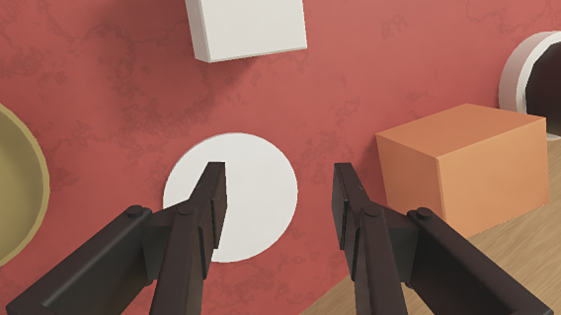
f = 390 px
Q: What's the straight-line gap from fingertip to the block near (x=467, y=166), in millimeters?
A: 144 millimetres
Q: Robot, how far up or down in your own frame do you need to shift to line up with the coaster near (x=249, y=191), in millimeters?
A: 66 millimetres down
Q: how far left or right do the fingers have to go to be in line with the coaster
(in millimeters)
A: 21 millimetres left
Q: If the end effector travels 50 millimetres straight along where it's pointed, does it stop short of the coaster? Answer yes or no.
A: yes
